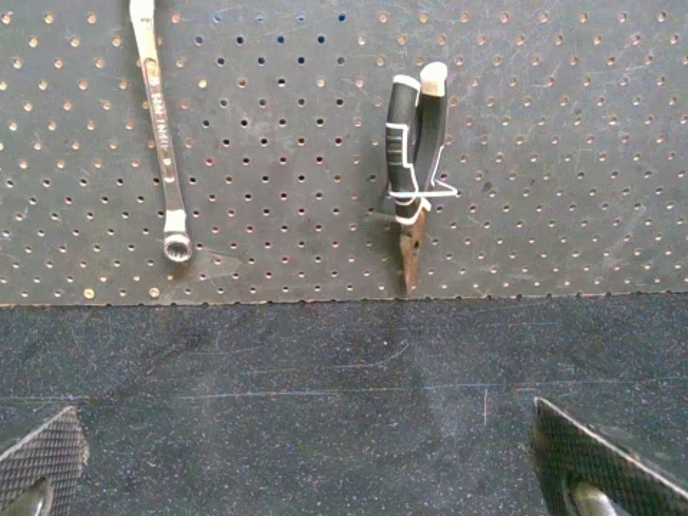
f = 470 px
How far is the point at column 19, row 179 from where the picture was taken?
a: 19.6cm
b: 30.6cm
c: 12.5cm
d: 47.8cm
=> b: 30.6cm
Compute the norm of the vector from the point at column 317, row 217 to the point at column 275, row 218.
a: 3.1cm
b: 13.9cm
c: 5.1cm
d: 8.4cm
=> a: 3.1cm
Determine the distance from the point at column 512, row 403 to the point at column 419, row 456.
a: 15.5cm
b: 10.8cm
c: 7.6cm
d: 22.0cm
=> c: 7.6cm
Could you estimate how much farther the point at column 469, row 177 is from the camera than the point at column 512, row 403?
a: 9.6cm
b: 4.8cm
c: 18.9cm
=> b: 4.8cm
